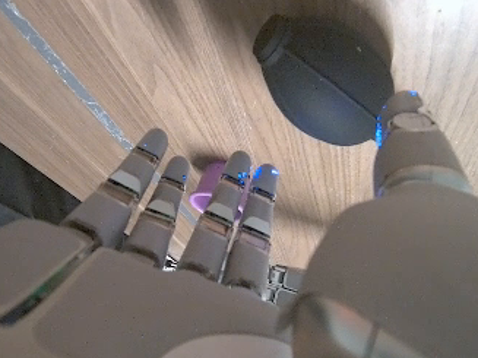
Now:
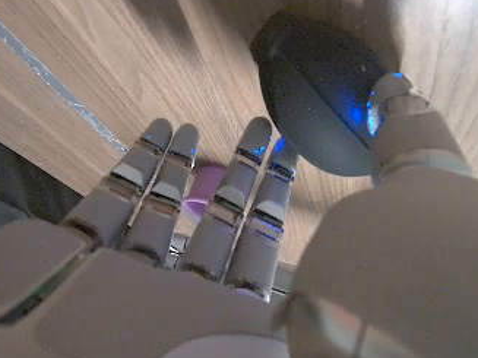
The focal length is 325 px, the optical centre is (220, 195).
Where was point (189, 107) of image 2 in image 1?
[200, 100]
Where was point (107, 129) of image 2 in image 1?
[118, 127]
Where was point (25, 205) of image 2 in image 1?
[28, 210]
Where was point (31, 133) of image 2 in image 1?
[41, 136]
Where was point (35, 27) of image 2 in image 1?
[59, 22]
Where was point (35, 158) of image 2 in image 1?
[42, 164]
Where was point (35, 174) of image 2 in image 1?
[40, 181]
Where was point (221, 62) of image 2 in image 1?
[234, 51]
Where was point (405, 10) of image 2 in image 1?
out of view
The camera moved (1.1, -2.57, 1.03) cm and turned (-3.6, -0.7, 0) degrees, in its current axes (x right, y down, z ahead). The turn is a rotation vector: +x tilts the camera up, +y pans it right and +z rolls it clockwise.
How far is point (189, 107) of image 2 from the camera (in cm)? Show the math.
Same point in image 1: (200, 100)
Lens distortion: small, but non-square pixels can throw off triangulation
Estimated depth: about 25.0 cm
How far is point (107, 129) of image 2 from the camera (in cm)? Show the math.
Same point in image 1: (118, 127)
Lens distortion: small, but non-square pixels can throw off triangulation
Estimated depth: about 33.3 cm
